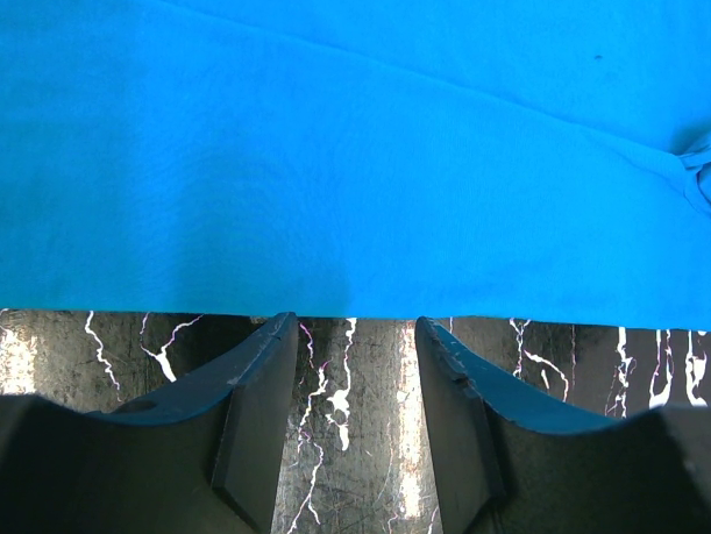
How long would a straight line from the spot at pixel <144, 152> to the spot at pixel <468, 521> be?
(A) 6 inches
(B) 9 inches
Answer: (A)
Check if the spot at pixel <587, 403> is closer to camera than the spot at pixel <296, 99>.
(A) No
(B) Yes
Answer: (A)
From this vantage point, how far off is the spot at pixel <29, 30>?
(A) 13 inches
(B) 6 inches
Answer: (B)
How much more distant from the viewpoint is the spot at pixel <144, 152> than the spot at pixel <468, 521>? A rough figure will do.
Answer: 3 inches
how far away is the spot at pixel <424, 518> from the camera in this shot
(A) 6 inches
(B) 8 inches
(C) 4 inches
Answer: (B)
For this image, determine the depth of the spot at pixel <456, 372>.
(A) 4 inches
(B) 2 inches
(C) 1 inch
Answer: (A)
